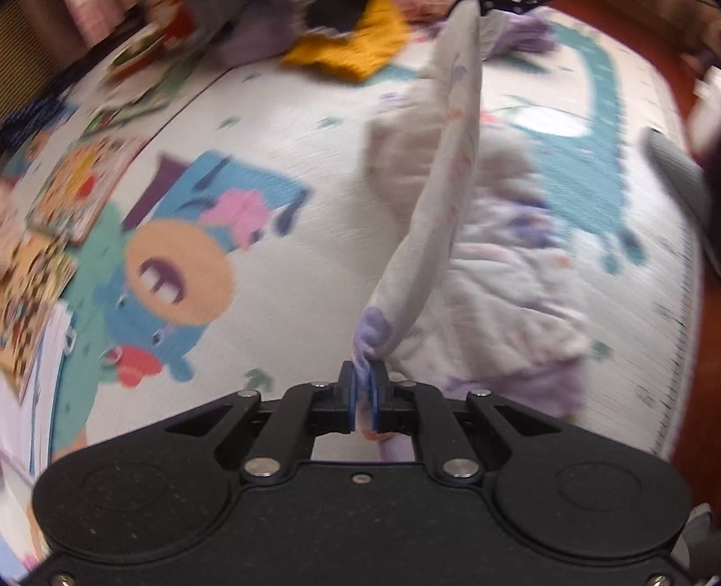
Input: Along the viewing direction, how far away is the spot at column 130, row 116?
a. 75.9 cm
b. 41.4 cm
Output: b
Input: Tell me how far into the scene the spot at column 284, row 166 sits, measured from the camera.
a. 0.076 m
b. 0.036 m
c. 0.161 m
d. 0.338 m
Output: d
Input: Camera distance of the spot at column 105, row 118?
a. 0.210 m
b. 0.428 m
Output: b
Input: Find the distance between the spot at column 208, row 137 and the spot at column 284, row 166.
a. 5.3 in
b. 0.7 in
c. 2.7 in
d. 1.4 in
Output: a
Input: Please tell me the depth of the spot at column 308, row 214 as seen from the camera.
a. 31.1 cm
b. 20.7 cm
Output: a
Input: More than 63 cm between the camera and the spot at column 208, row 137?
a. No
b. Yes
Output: a
